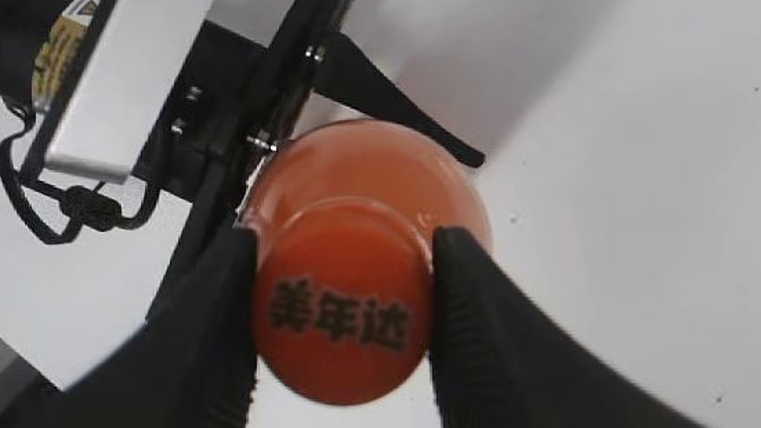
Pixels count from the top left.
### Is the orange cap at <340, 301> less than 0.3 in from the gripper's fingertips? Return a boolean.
False

